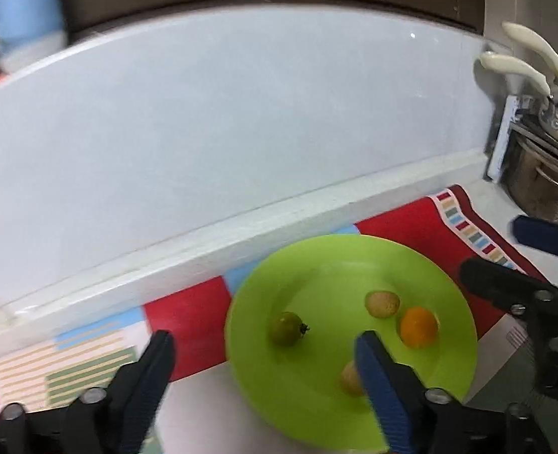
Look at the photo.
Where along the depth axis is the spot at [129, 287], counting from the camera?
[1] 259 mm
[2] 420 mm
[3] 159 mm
1
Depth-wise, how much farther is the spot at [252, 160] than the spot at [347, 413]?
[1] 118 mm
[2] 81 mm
2
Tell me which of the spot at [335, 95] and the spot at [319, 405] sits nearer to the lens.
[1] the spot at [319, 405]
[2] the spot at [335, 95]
1
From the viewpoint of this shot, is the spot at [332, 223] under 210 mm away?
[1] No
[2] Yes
1
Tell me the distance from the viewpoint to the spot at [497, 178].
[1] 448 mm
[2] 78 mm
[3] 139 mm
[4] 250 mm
1
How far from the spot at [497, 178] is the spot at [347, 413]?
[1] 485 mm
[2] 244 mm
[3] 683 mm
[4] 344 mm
1
